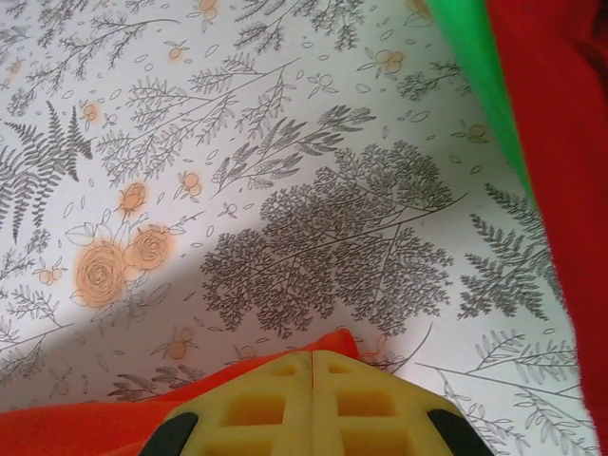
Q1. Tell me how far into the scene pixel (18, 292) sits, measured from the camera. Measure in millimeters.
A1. It's roughly 265 millimeters from the lens.

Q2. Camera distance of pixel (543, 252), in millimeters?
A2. About 184 millimeters from the camera.

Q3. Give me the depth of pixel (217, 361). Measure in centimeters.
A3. That's 21.9 centimeters.

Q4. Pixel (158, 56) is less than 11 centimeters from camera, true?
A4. No

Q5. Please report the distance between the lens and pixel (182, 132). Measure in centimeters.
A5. The depth is 25.1 centimeters.

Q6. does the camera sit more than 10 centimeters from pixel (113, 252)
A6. Yes

